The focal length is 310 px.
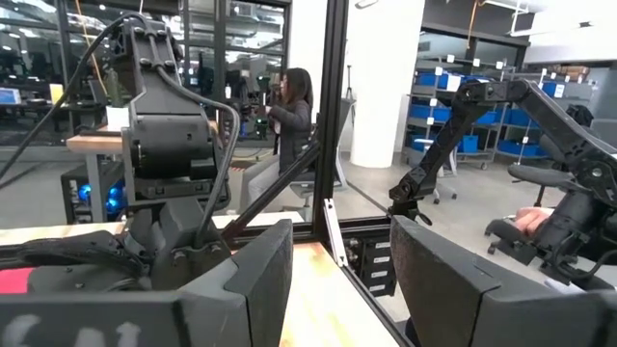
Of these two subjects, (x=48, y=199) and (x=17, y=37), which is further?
(x=17, y=37)

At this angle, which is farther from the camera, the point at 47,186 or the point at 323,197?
the point at 47,186

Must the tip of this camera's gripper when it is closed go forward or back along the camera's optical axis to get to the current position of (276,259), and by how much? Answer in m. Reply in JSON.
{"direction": "back", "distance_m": 0.032}

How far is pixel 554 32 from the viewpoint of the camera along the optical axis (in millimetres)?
4929

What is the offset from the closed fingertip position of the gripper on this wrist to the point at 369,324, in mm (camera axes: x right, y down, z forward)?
(80, 212, 377)

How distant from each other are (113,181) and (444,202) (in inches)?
134.06

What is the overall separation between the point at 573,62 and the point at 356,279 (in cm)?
612.9

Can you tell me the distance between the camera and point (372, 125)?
4.95 meters

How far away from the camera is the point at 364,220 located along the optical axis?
0.83 m

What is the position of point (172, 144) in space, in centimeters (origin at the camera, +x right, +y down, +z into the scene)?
(-11.3, -2.6, 25.1)

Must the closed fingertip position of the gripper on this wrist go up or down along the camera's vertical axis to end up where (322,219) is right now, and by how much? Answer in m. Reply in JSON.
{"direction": "down", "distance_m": 0.079}

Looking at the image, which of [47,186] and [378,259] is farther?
[47,186]

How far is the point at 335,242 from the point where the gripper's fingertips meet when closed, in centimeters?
57.3

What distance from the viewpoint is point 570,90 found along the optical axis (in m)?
4.67

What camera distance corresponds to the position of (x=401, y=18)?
4.67 m

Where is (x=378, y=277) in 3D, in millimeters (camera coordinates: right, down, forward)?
(172, 261, 808)

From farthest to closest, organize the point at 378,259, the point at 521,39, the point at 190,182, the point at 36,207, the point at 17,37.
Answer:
the point at 521,39 → the point at 17,37 → the point at 36,207 → the point at 378,259 → the point at 190,182

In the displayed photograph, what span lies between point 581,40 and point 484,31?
135.7 cm

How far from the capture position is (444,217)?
331.8 centimetres

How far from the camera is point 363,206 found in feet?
11.15

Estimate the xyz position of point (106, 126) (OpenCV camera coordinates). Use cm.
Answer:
(-126.2, -30.6, 190.2)

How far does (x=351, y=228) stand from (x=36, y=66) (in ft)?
14.75

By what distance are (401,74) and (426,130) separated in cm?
104.3

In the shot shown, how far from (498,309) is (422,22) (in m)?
5.80

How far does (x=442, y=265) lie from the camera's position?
7.2cm

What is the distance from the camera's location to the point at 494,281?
0.202 feet

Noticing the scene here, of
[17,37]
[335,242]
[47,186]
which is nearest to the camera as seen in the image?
[335,242]
